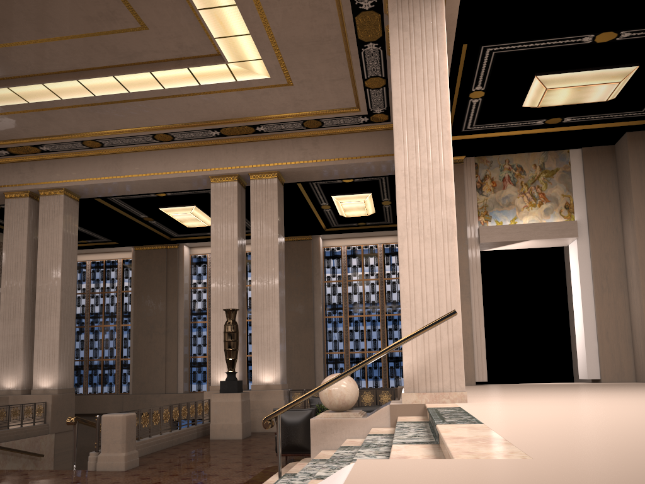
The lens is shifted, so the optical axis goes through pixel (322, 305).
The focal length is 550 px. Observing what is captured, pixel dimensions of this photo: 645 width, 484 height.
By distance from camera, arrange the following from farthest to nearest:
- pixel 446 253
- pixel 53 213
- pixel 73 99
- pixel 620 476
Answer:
1. pixel 53 213
2. pixel 73 99
3. pixel 446 253
4. pixel 620 476

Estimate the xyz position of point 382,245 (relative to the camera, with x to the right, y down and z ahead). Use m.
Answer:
(2.22, -2.25, 20.70)

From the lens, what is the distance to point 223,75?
11.1 metres

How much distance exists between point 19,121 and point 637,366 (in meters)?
15.0

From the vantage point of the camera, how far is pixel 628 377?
1210cm

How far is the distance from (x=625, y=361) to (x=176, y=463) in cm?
964

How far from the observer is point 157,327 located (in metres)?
21.0

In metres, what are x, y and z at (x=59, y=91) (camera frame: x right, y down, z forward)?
(-5.50, -4.48, 11.61)

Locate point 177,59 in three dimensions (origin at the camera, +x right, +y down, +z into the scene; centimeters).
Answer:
(-280, -477, 1076)

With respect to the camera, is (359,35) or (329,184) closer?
(359,35)

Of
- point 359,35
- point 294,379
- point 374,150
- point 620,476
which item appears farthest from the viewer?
point 294,379

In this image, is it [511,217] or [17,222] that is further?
[17,222]

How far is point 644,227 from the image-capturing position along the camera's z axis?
11.7 metres

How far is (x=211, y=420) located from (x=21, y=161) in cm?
901

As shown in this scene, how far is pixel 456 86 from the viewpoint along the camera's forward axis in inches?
397

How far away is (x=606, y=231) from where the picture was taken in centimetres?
1252

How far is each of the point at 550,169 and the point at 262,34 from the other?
23.8 ft

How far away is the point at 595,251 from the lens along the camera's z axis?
1250 centimetres

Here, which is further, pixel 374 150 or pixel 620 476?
pixel 374 150

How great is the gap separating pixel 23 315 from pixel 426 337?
12.0 metres

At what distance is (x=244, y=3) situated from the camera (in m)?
8.98

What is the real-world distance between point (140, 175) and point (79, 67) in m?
3.53

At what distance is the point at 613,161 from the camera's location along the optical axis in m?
12.7
